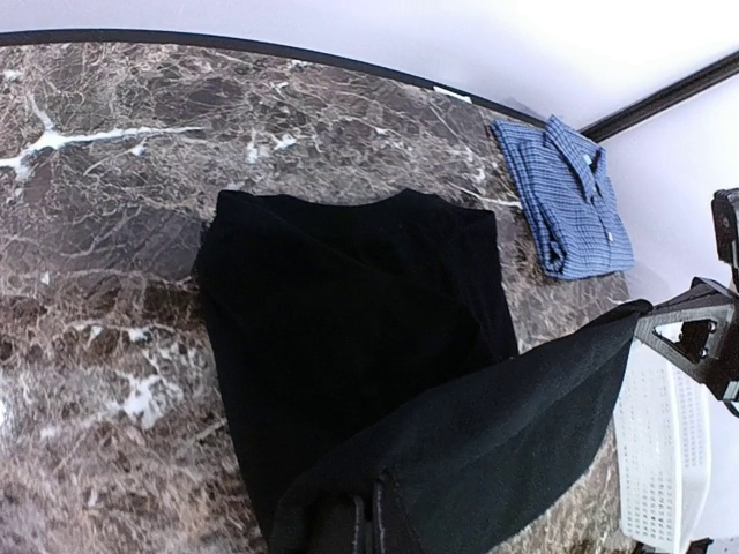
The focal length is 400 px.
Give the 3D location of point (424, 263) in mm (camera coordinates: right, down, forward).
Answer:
(50, -11, 302)

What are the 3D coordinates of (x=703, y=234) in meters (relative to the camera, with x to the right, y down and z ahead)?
(0.609, -0.077, 0.513)

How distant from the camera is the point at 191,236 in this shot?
217mm

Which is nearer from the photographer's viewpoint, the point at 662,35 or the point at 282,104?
the point at 282,104

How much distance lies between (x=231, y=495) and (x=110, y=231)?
0.162 m

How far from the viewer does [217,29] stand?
10.58 inches

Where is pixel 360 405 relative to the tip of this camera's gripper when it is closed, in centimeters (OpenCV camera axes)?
(-0.2, 2.4, 14.2)

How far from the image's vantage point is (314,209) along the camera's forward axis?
266mm

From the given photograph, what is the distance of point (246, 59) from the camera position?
0.882ft

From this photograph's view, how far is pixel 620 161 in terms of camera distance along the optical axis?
0.630m

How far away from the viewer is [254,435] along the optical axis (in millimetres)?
198

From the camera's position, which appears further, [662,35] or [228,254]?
[662,35]

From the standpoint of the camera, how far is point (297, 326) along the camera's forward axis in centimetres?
23.3

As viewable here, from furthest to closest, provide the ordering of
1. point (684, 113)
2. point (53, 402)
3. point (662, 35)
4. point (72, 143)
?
point (684, 113) > point (662, 35) > point (72, 143) > point (53, 402)

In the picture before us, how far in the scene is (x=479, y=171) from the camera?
394mm

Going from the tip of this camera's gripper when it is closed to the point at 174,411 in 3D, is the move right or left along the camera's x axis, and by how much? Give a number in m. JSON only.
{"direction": "left", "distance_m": 0.101}

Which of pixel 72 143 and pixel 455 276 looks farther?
pixel 455 276

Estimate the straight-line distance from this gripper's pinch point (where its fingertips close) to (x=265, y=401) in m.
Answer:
0.128

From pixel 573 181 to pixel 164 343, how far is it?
502mm

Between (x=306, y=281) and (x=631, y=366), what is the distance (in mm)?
441

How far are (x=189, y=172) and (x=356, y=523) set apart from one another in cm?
22.0

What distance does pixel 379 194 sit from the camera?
305 mm

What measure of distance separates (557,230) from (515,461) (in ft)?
0.847

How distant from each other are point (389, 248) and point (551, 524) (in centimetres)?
33.5

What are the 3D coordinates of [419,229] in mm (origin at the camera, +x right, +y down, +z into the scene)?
(48, -40, 314)

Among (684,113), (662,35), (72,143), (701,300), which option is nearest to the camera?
(72,143)

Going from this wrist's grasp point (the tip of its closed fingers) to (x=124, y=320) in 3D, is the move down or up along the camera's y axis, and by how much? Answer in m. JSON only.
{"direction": "up", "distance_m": 0.032}
